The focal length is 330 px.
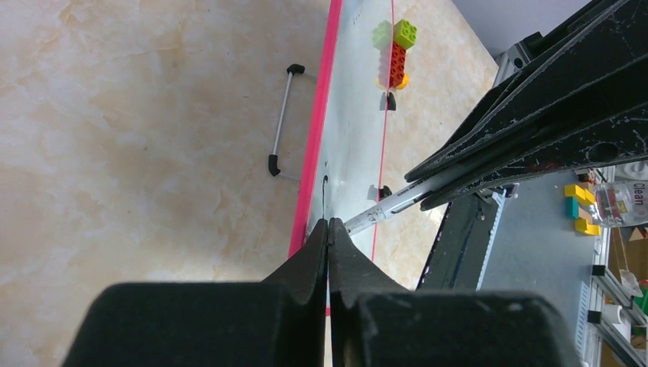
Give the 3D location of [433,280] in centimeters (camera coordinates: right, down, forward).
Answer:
(16.4, 15.3, 51.7)

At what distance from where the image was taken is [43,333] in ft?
0.87

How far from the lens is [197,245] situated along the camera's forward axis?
339mm

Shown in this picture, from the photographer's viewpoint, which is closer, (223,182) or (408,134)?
(223,182)

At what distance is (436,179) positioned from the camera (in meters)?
0.16

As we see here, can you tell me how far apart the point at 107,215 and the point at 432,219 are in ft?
1.46

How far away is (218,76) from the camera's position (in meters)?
0.38

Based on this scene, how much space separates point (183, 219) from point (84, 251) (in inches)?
3.37

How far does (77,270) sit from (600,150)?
369 millimetres

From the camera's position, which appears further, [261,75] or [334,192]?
[261,75]

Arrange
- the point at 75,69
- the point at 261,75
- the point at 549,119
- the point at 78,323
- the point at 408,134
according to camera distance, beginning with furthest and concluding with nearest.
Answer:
the point at 408,134
the point at 261,75
the point at 75,69
the point at 78,323
the point at 549,119

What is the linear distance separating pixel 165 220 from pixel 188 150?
0.253ft

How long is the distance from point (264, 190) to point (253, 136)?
0.217ft

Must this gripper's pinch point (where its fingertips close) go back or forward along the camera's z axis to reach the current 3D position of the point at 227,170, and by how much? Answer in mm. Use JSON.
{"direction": "forward", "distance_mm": 221}

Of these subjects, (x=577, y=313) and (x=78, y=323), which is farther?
(x=577, y=313)

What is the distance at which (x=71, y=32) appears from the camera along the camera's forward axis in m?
0.31

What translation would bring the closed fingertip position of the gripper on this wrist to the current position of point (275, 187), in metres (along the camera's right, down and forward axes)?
(-0.065, -0.014, 0.249)

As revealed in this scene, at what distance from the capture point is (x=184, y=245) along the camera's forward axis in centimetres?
33.2

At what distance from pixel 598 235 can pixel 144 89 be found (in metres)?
1.08

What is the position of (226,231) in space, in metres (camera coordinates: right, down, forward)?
(-0.111, 0.052, 0.357)

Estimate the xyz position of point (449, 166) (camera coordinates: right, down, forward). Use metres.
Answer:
(0.058, -0.008, 0.160)

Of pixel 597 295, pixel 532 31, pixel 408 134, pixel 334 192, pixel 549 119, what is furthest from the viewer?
pixel 597 295

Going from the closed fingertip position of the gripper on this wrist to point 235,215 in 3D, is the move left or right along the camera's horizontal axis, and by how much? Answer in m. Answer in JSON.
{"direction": "left", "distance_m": 0.104}

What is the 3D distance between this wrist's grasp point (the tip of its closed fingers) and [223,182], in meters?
0.25

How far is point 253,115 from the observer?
0.40 m

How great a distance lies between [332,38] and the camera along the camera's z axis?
175 millimetres

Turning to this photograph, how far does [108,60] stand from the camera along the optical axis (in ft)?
1.06
